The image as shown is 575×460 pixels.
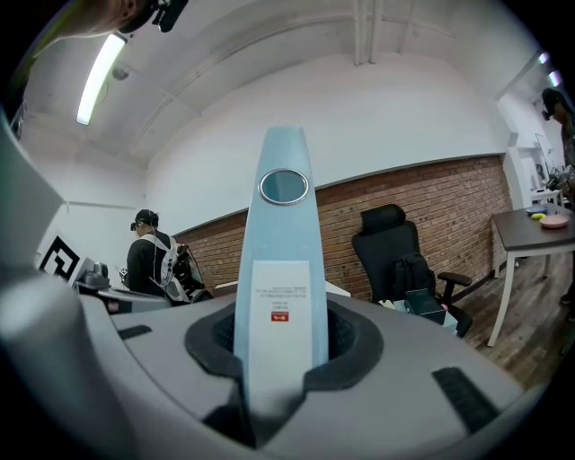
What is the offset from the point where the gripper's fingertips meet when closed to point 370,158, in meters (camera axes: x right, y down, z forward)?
(0.649, -0.576, 0.786)

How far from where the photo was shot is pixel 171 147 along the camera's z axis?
63.05 inches

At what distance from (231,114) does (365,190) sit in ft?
5.500

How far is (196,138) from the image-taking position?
1.418 metres

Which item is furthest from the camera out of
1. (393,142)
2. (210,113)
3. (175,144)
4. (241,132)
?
(175,144)

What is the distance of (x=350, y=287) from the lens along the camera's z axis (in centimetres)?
104.8

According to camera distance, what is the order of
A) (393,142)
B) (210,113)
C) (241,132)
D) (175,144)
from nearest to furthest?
(393,142) < (241,132) < (210,113) < (175,144)

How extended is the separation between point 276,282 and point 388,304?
38.35 inches

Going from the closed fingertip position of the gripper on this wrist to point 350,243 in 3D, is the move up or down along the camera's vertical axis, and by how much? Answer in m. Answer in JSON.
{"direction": "down", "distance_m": 0.097}

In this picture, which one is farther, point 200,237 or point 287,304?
point 200,237

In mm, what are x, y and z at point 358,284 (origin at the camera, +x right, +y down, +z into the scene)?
(600, 502, 1031)

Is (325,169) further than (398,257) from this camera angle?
Yes

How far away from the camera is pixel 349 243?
3.481ft

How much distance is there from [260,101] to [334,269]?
1861 mm

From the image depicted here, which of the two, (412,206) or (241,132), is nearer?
(412,206)

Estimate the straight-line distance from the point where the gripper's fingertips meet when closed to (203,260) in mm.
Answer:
1798

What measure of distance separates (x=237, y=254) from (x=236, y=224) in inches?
12.71

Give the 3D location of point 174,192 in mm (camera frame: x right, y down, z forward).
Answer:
(-1543, -452, 1506)

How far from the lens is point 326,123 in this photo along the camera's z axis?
980mm

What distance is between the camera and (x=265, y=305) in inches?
2.47

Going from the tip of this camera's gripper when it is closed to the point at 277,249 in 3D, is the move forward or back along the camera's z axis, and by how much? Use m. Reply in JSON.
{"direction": "back", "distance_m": 0.029}

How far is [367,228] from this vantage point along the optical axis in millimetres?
856

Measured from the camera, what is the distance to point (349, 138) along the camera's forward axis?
93.4 centimetres

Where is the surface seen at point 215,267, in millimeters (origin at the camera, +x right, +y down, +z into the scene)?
(-860, 491, 1455)

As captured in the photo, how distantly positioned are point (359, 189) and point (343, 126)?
556 mm

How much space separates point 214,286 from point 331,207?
159.0 centimetres

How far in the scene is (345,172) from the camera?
3.115 feet
